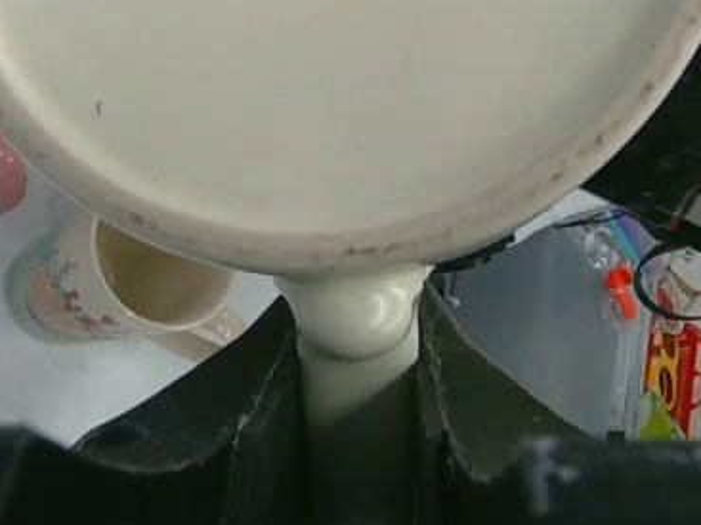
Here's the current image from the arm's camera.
Estimate the distance from the camera to pixel (69, 415). Answer in cm. Tell me briefly.

Looking through the camera, pixel (69, 415) is about 50.8 cm away.

In terms of distance to the camera, which is greater: pixel (233, 2) or pixel (134, 289)? Use a full sentence.

When pixel (233, 2) and pixel (134, 289) are compared by camera distance, the farther is pixel (134, 289).

Hey, which is nearer the camera, pixel (593, 252) or pixel (270, 228)? Use a full sentence.

Between pixel (593, 252) and pixel (270, 228), the lens is nearest to pixel (270, 228).

For this image, determine the depth of pixel (230, 203). Answer in cm. Tell me briefly.

The picture puts pixel (230, 203) at a depth of 9.5 cm.

What's the camera's distance to pixel (373, 367) (cm)? Tell me briefly.

Pixel (373, 367) appears at a camera distance of 10.0 cm.

Distance between pixel (593, 252) and pixel (230, 203) please
Answer in cm. Tell me briefly.

Between pixel (593, 252) and pixel (230, 203), the distance is 101.5 cm.

how far between pixel (69, 415) and pixel (134, 289)
Answer in cm. Use a full sentence.

A string stretched from pixel (69, 415) to pixel (134, 289) would measure 10.5 cm.

